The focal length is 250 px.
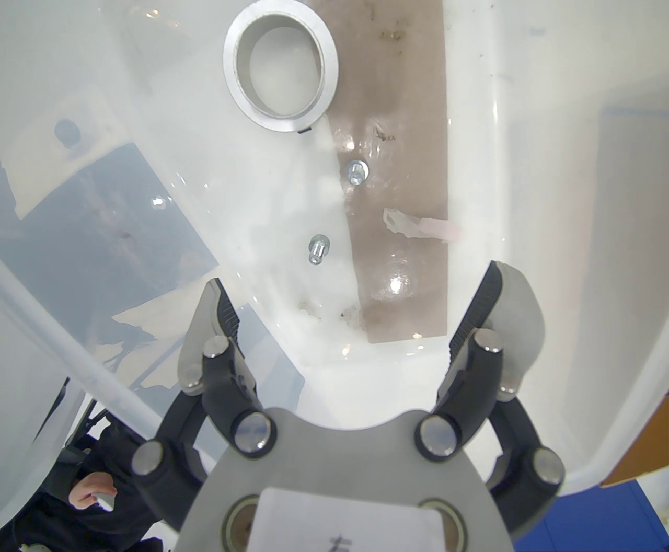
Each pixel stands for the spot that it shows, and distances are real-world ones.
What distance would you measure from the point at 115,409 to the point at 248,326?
98 millimetres

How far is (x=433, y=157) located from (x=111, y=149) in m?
0.161

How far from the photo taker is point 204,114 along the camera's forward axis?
123mm

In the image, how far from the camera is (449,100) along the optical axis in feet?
0.396

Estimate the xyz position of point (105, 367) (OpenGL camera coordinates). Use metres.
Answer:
(-0.088, -0.038, -0.084)

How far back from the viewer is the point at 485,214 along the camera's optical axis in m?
0.150

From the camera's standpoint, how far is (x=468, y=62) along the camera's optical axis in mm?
113

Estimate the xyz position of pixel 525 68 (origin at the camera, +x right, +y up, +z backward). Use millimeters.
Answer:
(85, 92, -113)

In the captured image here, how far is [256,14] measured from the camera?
9.3 centimetres

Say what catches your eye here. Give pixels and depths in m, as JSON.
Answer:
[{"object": "bin", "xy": [522, 156], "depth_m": 0.133}]

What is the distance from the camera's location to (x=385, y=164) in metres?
0.136

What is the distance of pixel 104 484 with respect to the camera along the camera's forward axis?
0.590m

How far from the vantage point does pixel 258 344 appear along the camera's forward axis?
0.613ft

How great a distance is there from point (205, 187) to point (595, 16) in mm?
212

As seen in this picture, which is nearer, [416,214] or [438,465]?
[438,465]

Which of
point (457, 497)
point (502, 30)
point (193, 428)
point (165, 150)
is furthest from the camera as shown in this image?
point (165, 150)

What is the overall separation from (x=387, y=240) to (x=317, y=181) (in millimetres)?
56

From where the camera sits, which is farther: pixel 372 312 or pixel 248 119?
pixel 372 312
